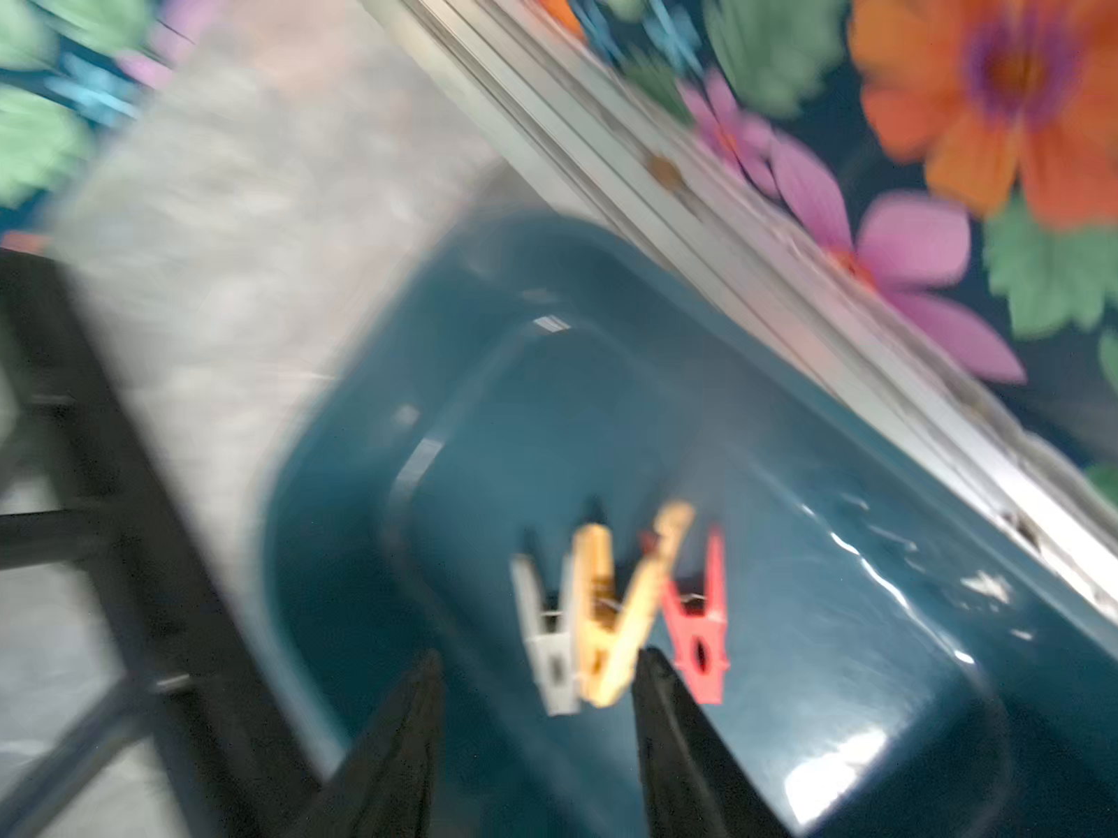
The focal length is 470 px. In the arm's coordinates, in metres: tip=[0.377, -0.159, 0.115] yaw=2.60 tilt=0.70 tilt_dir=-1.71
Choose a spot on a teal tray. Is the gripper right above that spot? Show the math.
Teal tray: pixel (849, 654)
Spot straight below the gripper: (601, 590)
Error right in the image ≈ 0.083 m
Error up in the image ≈ -0.016 m
Image right, in the arm's axes = (cos(yaw), sin(yaw)) = (cos(2.60), sin(2.60)) = (-0.857, 0.516)
Image up, in the arm's axes = (-sin(yaw), cos(yaw)) = (-0.516, -0.857)
Move = error right × image right + error up × image up = 0.083 × (-0.857, 0.516) + (-0.016) × (-0.516, -0.857) = (-0.063, 0.057) m
New position = tip + move = (0.377, -0.159) + (-0.063, 0.057) = (0.314, -0.102) m
Distance to move = √((-0.063)² + 0.057²) = 0.085 m
Lined up (within 0.02 m)? 0.085 ≥ 0.02, so no
